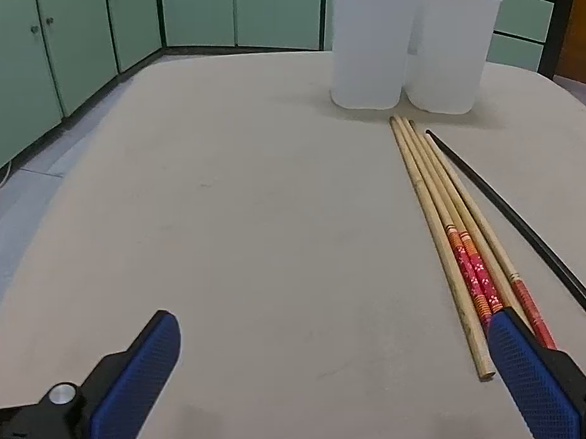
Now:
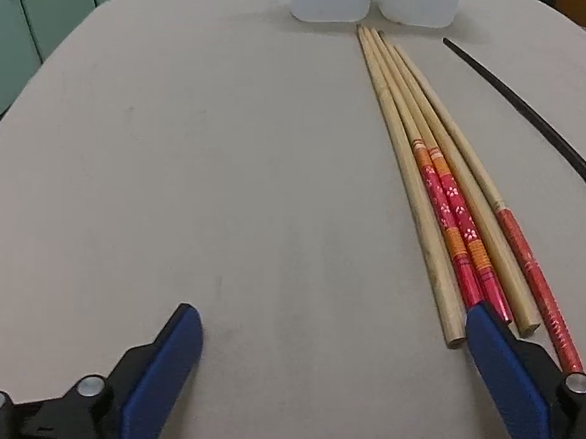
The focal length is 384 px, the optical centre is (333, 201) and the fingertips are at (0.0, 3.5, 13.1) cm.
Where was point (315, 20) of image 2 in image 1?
[353, 107]
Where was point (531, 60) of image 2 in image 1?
[539, 144]
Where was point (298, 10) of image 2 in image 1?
[338, 97]
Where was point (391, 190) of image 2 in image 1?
[428, 265]
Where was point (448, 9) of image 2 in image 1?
[468, 97]
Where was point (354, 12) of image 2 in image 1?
[387, 102]
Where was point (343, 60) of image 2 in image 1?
[381, 149]
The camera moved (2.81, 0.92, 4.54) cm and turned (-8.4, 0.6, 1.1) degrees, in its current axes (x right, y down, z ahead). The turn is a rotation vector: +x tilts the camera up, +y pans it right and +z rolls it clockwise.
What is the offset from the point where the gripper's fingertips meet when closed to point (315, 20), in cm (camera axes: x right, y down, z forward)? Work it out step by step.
Match in image 1: (353, 107)
Lens distortion: too large to triangulate
Depth by eye ≈ 28.3 cm
Right of the camera ≈ -1.4 cm
Down from the camera ≈ -14.5 cm
Offset = (right, down, depth) − fingertips = (-1.4, -14.5, 28.3) − (0.0, 3.5, 13.1) = (-1.4, -18.0, 15.2) cm
Would closing now pinch that exact spot? no
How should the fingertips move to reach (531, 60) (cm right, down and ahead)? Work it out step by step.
Match in image 1: (539, 144)
Lens distortion: too large to triangulate
Depth by eye ≈ 26.8 cm
Right of the camera ≈ 16.2 cm
Down from the camera ≈ -11.5 cm
Offset = (right, down, depth) − fingertips = (16.2, -11.5, 26.8) − (0.0, 3.5, 13.1) = (16.2, -15.0, 13.7) cm
Would closing now pinch that exact spot? no
